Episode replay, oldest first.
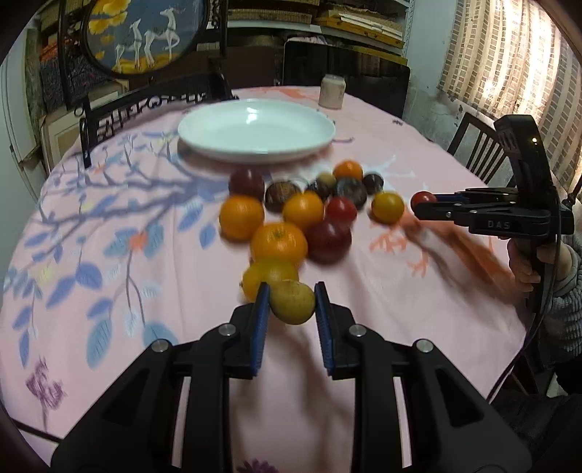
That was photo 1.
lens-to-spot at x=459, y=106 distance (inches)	40.0
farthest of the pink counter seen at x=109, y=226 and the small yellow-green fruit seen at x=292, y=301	pink counter
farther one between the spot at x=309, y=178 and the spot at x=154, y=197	spot at x=309, y=178
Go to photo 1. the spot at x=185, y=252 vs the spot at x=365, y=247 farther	spot at x=365, y=247
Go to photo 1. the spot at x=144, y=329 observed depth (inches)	5.1
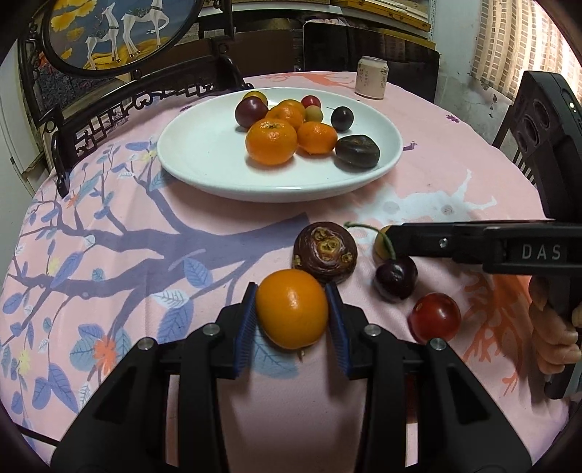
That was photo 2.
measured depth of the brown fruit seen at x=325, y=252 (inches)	5.0
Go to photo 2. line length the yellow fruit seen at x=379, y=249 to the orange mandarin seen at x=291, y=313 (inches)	2.9
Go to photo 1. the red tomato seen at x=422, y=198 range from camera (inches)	8.3
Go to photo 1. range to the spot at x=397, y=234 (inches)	9.0
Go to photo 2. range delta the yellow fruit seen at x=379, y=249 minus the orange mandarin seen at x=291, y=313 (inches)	1.6
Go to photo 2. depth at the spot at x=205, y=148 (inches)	8.6
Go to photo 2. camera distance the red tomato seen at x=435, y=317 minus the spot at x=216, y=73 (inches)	-10.1
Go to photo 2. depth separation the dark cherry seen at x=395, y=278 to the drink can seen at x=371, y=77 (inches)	9.2
